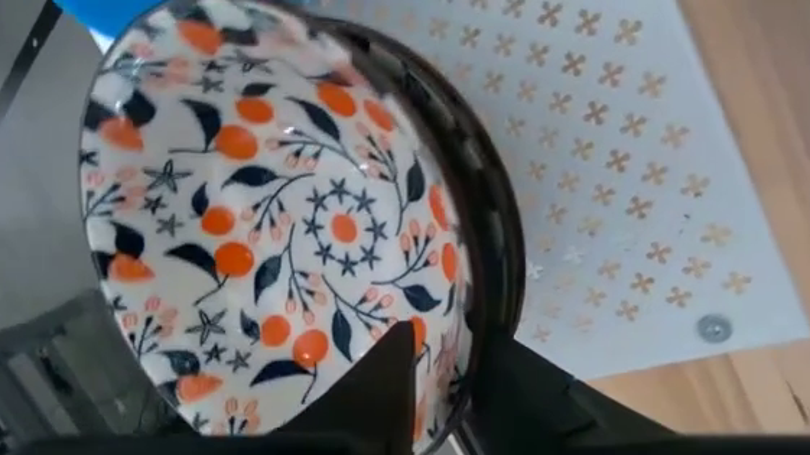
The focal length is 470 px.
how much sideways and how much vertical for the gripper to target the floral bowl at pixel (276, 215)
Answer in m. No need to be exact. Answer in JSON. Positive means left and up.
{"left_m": 0.05, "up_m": 0.02}
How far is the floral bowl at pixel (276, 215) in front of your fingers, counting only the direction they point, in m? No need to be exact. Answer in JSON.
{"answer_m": 0.06}
